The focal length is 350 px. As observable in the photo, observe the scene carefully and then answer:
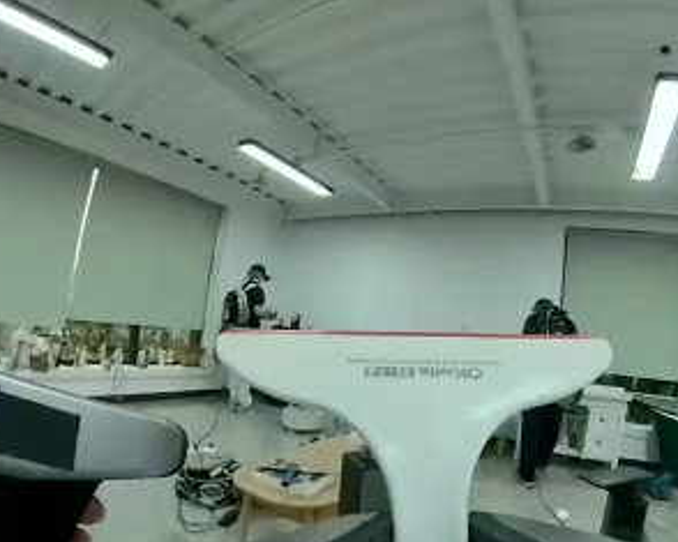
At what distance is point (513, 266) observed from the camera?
11.846 feet

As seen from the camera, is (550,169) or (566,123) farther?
(550,169)

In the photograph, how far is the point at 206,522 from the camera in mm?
1537

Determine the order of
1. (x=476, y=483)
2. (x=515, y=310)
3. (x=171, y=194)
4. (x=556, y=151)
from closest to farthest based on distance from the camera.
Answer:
1. (x=476, y=483)
2. (x=556, y=151)
3. (x=515, y=310)
4. (x=171, y=194)

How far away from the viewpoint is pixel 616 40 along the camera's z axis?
4.822 ft

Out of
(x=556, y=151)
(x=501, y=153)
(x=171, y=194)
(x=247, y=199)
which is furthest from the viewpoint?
(x=247, y=199)

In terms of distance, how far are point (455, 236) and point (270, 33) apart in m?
2.88

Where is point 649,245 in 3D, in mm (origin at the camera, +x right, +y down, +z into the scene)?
(3233, -434, 2828)

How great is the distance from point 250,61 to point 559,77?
2.14 meters

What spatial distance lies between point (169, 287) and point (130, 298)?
524mm

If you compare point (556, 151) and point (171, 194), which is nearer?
point (556, 151)

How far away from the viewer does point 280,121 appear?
118.04 inches

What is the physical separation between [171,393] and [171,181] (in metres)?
2.50

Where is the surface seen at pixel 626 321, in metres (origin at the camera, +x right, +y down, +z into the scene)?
(2.933, 0.419, 2.793)

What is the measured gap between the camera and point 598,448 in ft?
7.10

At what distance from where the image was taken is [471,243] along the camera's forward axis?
3956 millimetres

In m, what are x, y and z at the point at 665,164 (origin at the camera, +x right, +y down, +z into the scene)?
(2.747, -1.112, 2.236)

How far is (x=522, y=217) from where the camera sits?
3.68m

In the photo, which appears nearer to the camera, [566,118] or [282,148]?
[566,118]

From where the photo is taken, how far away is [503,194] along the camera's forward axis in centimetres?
368.1

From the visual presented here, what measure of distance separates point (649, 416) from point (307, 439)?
11.301 ft

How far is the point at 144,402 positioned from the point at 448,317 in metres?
3.63

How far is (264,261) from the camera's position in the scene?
17.605 feet
